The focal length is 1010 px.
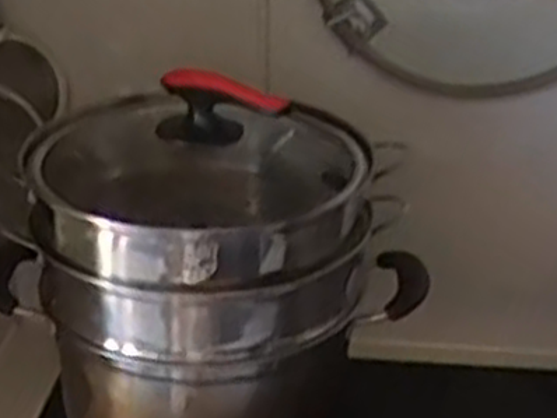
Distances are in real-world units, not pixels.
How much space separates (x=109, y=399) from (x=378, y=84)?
41.6 cm

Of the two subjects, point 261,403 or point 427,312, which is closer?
point 261,403

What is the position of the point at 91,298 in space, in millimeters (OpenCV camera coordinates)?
(-123, 59, 666)

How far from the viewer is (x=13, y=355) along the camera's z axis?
0.851 m

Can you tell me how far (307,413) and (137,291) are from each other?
41.1cm

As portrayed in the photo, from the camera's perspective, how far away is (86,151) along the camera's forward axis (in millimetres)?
755

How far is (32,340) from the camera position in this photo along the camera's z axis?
851mm

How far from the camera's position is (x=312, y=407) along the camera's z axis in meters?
1.015

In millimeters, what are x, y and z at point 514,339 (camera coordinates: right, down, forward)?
(250, 138, 1079)

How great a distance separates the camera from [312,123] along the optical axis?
79.2 cm

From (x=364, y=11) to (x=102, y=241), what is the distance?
14.59 inches

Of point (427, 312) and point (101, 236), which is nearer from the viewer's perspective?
point (101, 236)

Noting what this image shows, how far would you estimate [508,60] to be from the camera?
0.927 meters

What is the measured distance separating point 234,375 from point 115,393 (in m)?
0.085

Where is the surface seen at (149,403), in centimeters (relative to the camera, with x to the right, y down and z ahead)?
(-8.9, 13.3, 69.3)

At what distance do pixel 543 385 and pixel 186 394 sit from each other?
1.511 ft

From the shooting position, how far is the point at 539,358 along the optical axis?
106.7cm

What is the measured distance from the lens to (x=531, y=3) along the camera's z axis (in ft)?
2.980

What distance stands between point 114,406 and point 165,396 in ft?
0.131

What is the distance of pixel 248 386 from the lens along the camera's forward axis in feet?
2.250
